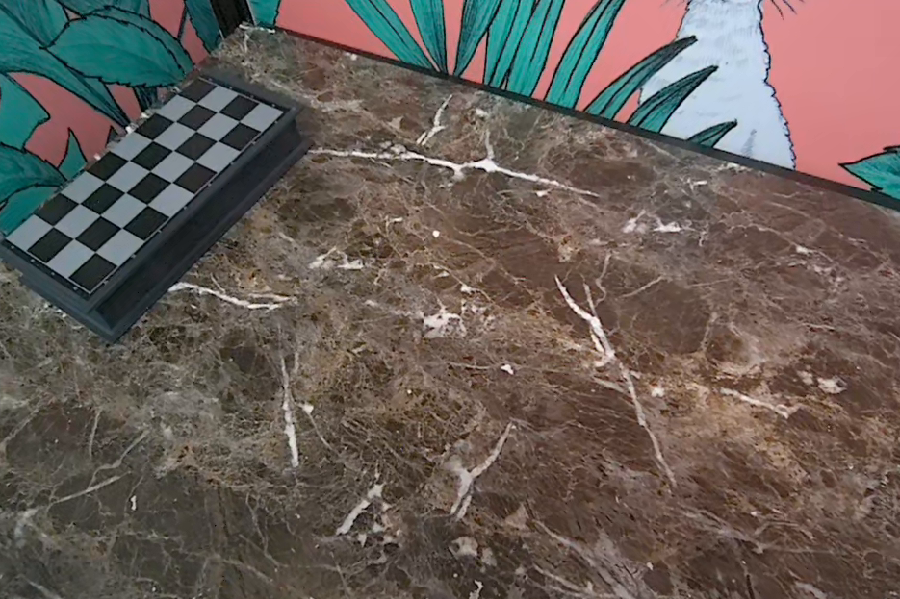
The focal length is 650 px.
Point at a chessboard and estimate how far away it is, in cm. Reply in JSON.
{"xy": [177, 178], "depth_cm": 54.1}
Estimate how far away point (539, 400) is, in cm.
43.9
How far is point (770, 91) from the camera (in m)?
0.525
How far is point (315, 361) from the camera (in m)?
0.474
